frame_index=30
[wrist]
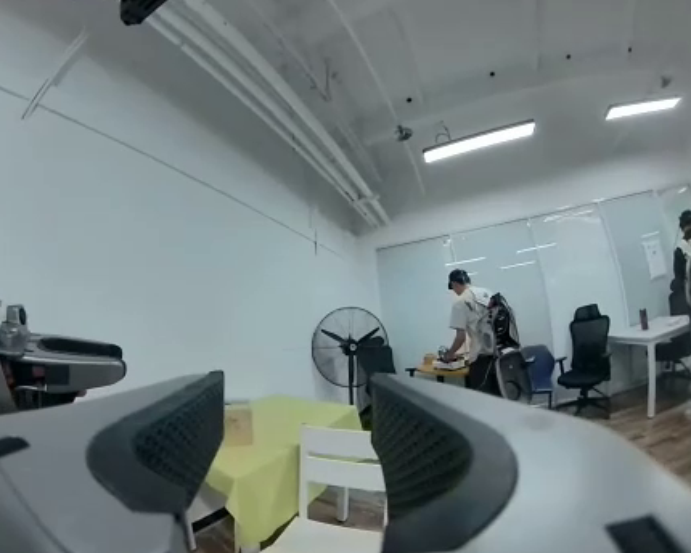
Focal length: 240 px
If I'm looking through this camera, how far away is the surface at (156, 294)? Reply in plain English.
Maybe 1.00 meters.
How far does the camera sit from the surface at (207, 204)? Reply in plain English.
It's roughly 1.41 meters from the lens.
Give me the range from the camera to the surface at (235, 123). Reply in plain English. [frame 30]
The surface at (235, 123) sits about 1.77 meters away.
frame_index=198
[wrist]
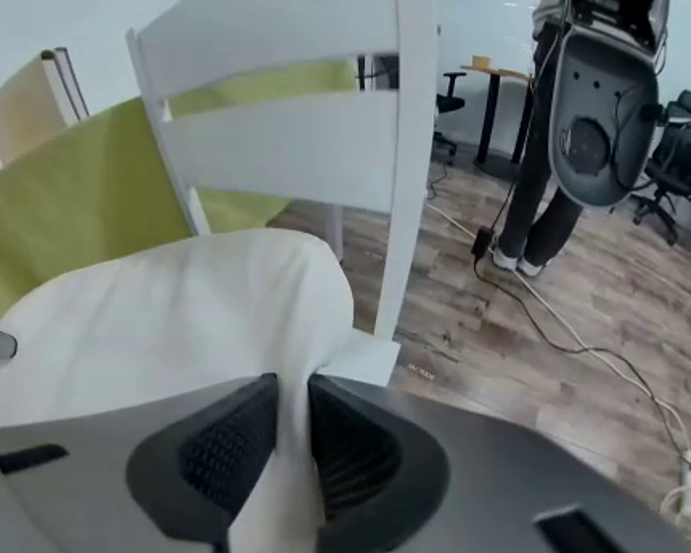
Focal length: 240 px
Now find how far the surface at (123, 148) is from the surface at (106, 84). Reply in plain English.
Roughly 0.71 meters in a straight line.
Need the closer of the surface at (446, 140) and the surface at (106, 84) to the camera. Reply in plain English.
The surface at (106, 84) is nearer the lens.
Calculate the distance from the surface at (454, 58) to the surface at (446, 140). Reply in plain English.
0.88 meters
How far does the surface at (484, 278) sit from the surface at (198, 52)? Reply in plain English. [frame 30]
Estimated: 3.84 meters.
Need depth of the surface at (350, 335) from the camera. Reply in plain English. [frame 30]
Maybe 2.59 meters.
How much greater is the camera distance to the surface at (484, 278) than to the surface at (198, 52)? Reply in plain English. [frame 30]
The surface at (484, 278) is 2.26 meters farther back.
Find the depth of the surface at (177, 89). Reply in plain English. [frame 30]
1.21 meters from the camera.
